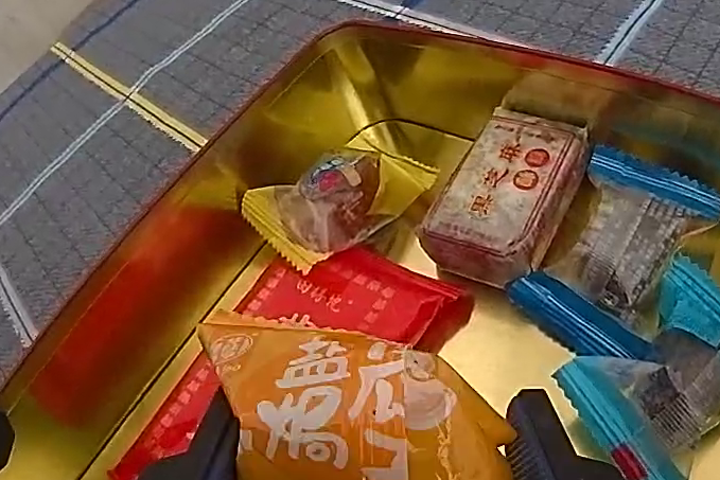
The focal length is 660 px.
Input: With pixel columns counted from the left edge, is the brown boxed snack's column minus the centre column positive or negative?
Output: positive
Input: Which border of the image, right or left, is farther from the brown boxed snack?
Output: left
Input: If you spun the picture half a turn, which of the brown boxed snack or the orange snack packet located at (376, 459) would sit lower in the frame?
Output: the brown boxed snack
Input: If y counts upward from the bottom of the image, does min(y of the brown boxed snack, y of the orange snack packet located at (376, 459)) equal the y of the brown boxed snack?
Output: no
